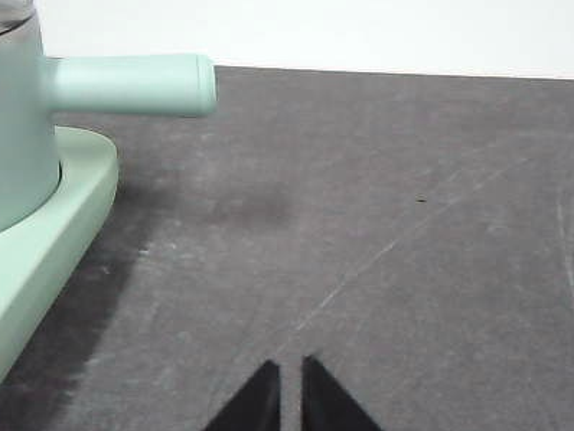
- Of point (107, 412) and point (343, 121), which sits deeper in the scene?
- point (343, 121)
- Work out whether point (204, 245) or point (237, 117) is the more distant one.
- point (237, 117)
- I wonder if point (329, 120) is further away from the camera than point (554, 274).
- yes
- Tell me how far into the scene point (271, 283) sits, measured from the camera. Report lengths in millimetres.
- 367 mm
